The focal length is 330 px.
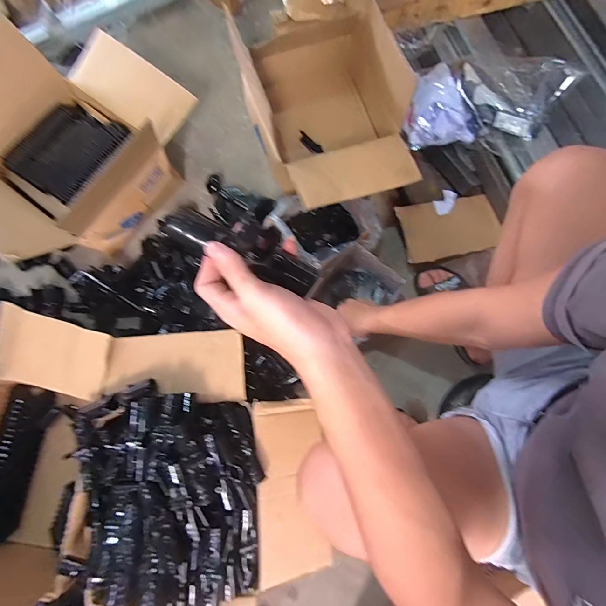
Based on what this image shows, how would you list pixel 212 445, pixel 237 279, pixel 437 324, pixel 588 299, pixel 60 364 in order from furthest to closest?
pixel 60 364 → pixel 212 445 → pixel 437 324 → pixel 588 299 → pixel 237 279

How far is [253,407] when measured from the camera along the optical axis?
0.618 metres

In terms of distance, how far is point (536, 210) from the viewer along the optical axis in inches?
17.25

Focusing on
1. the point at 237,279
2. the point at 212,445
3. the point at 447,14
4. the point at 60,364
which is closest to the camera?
the point at 237,279

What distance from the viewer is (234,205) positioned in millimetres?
826

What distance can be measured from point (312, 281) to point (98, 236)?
2.100 ft

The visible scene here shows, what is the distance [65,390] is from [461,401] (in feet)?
2.785

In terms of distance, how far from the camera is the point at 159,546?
1.643ft

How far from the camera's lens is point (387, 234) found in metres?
0.811

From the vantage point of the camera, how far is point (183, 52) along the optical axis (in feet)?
3.039

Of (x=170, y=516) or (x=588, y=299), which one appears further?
(x=170, y=516)

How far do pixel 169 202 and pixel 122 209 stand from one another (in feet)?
0.366

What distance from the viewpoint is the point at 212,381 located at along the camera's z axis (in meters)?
0.610

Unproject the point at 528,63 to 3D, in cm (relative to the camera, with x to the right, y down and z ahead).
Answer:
(50.5, -53.6, 73.1)

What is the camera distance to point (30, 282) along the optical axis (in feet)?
2.603

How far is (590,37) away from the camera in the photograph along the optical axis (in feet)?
2.769

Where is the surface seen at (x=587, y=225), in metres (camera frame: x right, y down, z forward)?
(0.364, -0.099, 0.418)

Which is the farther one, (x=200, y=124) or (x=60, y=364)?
(x=200, y=124)

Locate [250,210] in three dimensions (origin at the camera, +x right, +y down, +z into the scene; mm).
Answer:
(-131, -230, 818)

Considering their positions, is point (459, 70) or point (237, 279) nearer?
point (237, 279)

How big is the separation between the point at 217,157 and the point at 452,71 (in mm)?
608

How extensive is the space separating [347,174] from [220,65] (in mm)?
552

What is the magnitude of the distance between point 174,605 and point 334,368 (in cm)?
52.8
